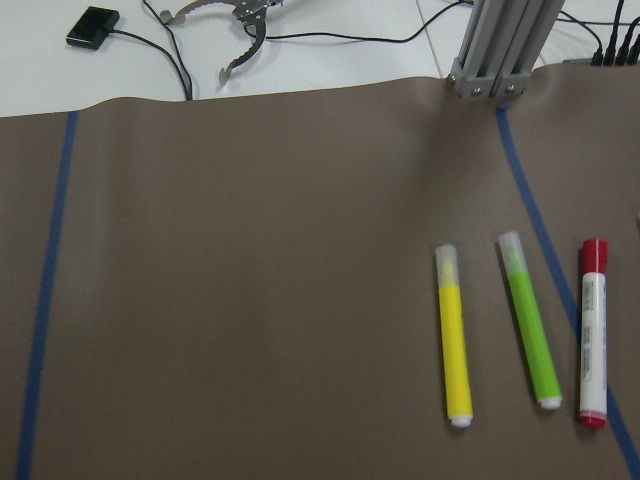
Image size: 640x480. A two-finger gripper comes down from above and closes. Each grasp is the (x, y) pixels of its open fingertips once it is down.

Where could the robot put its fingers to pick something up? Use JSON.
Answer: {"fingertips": [[497, 339], [565, 326]]}

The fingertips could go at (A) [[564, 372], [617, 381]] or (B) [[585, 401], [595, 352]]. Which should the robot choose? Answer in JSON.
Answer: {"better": "A", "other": "too_narrow"}

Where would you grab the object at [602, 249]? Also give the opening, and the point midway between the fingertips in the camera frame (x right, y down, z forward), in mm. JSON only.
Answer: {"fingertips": [[564, 334], [617, 338]], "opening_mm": 37, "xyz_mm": [202, 71, 346]}

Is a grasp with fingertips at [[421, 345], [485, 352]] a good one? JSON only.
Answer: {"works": true}

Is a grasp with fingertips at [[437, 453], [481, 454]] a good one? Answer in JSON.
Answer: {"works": false, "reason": "misses"}

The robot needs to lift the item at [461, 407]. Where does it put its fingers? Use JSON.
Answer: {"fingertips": [[427, 348], [479, 348]]}

